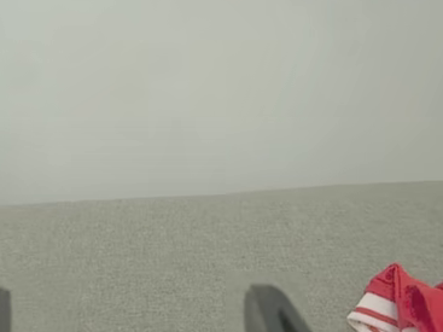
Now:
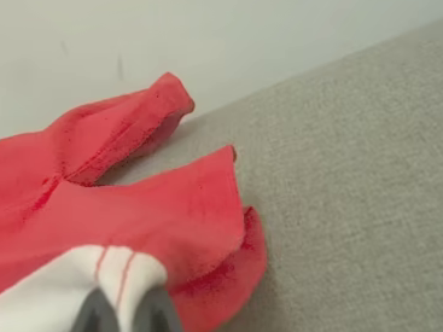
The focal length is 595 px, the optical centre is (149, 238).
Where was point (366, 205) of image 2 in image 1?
[146, 298]
